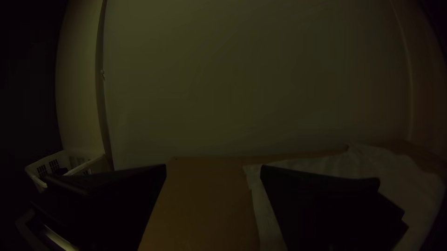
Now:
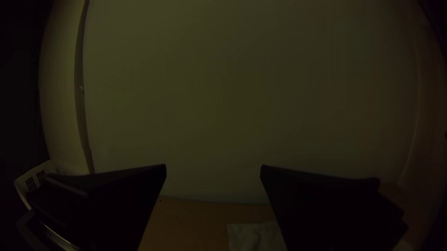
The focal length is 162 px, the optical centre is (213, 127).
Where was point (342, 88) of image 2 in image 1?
[325, 41]
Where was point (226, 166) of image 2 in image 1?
[236, 112]
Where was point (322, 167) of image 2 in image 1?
[325, 112]
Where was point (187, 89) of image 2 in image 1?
[198, 51]
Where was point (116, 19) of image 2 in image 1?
[134, 7]
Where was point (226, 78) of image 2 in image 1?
[228, 39]
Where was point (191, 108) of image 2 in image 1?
[202, 64]
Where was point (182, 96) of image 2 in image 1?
[194, 56]
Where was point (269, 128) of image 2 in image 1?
[269, 75]
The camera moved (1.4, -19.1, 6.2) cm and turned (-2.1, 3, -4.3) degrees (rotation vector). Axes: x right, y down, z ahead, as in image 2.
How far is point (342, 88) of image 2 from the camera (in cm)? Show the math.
Match in image 1: (325, 41)
Lens distortion: too large to triangulate
Depth: about 40.2 cm
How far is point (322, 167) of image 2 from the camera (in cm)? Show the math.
Match in image 1: (325, 112)
Lens distortion: too large to triangulate
Depth: about 47.0 cm
